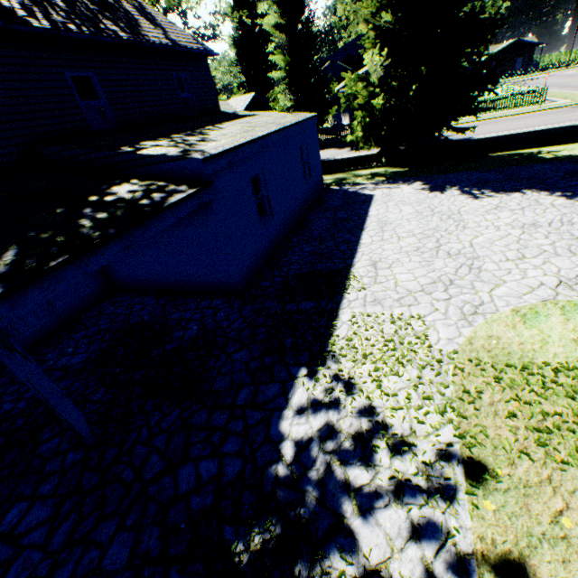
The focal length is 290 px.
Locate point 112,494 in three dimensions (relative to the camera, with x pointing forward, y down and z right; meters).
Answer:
(4.05, 2.88, -2.47)

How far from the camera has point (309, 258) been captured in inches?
352

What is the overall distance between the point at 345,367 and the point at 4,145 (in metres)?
9.58

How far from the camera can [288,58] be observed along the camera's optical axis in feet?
89.8

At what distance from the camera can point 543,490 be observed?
319 centimetres

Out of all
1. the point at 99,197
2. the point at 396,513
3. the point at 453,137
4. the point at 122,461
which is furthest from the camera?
the point at 453,137

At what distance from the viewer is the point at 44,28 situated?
7617mm

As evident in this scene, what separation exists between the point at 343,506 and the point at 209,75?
1767cm

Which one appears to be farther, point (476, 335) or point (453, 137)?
point (453, 137)

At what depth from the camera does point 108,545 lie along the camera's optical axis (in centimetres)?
354

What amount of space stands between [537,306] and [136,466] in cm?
747

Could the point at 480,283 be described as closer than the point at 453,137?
Yes

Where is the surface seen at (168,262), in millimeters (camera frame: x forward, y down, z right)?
(8289, -764, -3458)

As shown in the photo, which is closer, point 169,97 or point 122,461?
point 122,461

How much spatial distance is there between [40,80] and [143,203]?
20.2 ft

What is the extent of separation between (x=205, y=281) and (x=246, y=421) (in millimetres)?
4633

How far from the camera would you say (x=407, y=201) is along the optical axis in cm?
1145

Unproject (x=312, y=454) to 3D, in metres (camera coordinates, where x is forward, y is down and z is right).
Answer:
(3.99, 2.29, 0.32)

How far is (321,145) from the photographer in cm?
2900

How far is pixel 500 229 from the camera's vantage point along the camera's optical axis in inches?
323

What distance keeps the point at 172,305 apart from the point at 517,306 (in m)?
8.10

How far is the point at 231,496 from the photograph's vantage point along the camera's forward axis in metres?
3.74

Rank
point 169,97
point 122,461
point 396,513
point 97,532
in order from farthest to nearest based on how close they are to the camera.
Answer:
1. point 169,97
2. point 122,461
3. point 97,532
4. point 396,513
